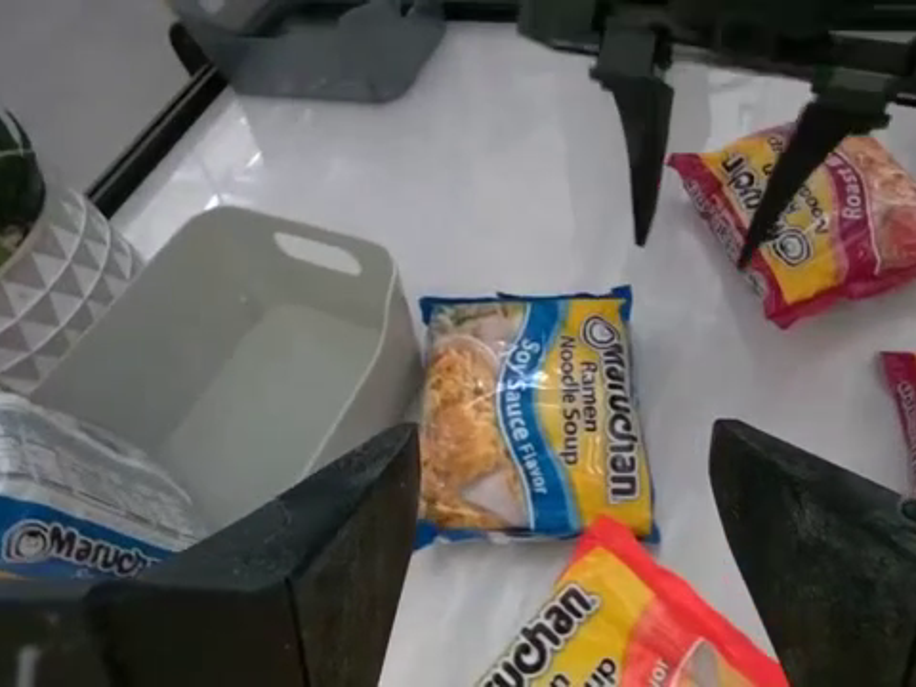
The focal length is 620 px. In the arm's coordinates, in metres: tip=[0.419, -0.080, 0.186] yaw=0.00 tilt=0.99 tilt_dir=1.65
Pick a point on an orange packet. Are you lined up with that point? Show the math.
Orange packet: at (632, 611)
Going straight down, the gripper lands at: (589, 642)
Gap right in the picture ~ 0.017 m
Gap up in the picture ~ 0.011 m
Picture right, in the arm's axes = (cos(yaw), sin(yaw)) = (cos(0.00), sin(0.00)) = (1.000, 0.000)
Picture up, in the arm's axes = (-sin(yaw), cos(yaw)) = (0.000, 1.000)
Move = gap right * picture right + gap up * picture up = 0.017 * (1.000, 0.000) + 0.011 * (0.000, 1.000) = (0.017, 0.011) m
Target = tip + move = (0.419, -0.080) + (0.017, 0.011) = (0.436, -0.069) m
Length of the move = sqrt(0.017**2 + 0.011**2) = 0.02025 m
Lined up (within 0.02 m)? 0.02025 >= 0.02, so no
